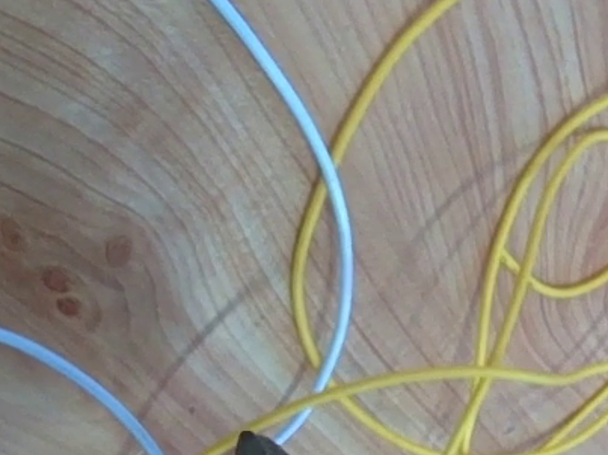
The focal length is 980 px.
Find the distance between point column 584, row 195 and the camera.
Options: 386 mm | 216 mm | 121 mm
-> 216 mm
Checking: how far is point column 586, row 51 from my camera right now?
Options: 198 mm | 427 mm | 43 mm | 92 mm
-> 198 mm
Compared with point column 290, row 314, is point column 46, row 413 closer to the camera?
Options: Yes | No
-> Yes
